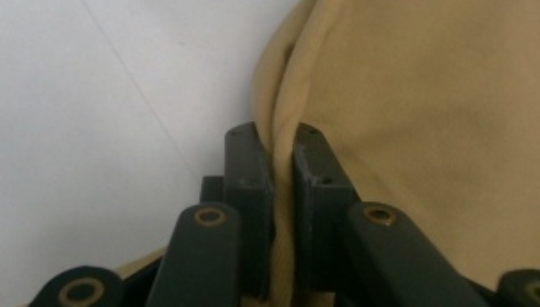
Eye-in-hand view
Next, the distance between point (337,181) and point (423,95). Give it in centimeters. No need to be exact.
5 cm
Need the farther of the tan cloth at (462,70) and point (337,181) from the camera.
The tan cloth at (462,70)
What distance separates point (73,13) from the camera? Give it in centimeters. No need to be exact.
13 cm
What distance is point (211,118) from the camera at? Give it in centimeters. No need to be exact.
12 cm
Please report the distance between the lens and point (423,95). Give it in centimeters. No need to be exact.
11 cm
